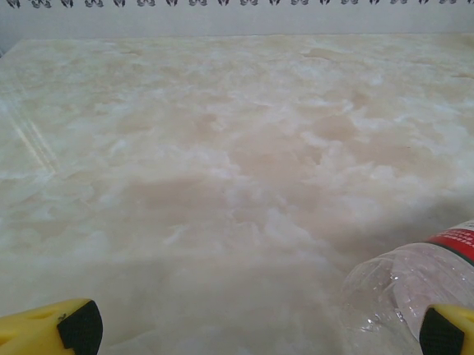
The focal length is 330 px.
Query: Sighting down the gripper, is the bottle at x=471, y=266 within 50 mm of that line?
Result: No.
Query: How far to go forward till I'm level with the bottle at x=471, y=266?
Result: 2.4 cm.
